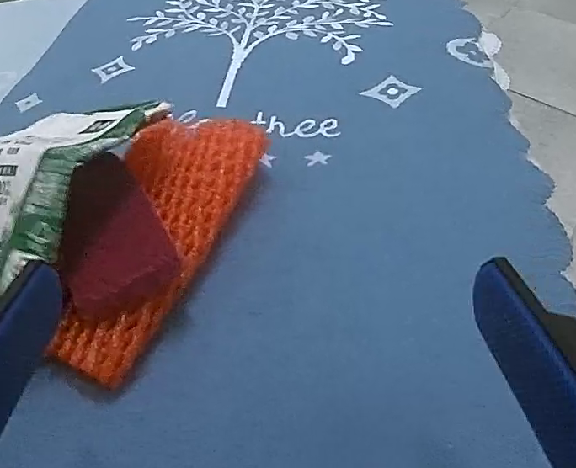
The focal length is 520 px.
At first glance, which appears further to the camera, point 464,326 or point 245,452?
point 464,326

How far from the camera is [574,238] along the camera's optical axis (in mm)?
797

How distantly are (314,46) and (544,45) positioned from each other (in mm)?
1183

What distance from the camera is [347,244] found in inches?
8.14

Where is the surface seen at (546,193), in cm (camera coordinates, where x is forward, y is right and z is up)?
(21.0, 11.5, 1.4)

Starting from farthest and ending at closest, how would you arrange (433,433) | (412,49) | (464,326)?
(412,49)
(464,326)
(433,433)

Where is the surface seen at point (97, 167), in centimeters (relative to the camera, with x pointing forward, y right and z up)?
(19.5, -7.6, 2.4)

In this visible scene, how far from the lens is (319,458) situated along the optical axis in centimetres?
15.0

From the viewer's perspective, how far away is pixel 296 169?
23.9 cm

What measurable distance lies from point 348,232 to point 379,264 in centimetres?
2.1

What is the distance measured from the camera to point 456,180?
0.729 ft

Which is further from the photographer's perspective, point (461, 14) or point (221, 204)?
point (461, 14)

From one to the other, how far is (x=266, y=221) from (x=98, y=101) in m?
0.156

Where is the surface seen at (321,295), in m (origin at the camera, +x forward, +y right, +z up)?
(0.192, 0.012, -0.023)

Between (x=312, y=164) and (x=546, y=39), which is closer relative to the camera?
(x=312, y=164)

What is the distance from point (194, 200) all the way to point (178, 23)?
0.222 metres

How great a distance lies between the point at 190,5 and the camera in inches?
15.05

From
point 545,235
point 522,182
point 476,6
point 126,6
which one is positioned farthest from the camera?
point 476,6

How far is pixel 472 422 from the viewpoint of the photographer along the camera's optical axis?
0.151m

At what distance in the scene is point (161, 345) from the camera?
182mm

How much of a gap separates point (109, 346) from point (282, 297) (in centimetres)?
6.5

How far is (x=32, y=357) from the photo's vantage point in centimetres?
9.7

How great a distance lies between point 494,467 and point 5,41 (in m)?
0.469
